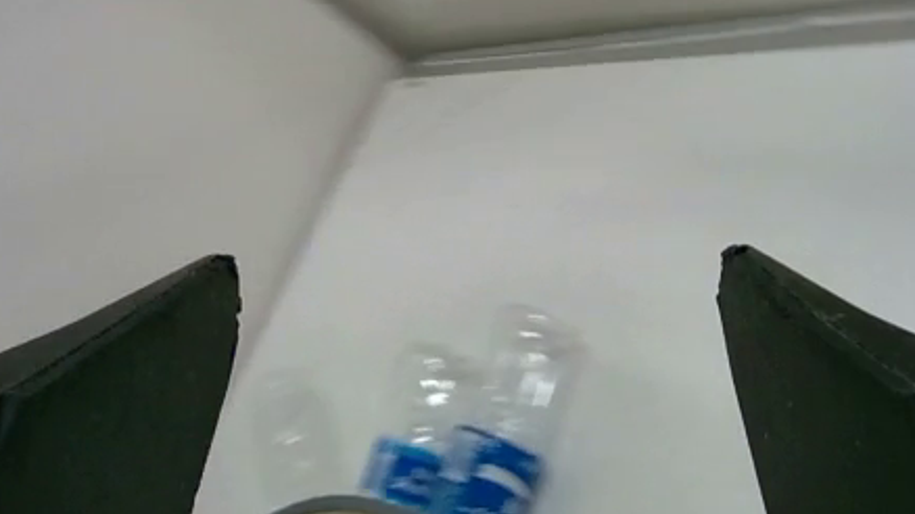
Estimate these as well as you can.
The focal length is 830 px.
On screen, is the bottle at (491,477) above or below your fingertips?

below

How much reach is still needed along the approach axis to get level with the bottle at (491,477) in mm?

112 mm

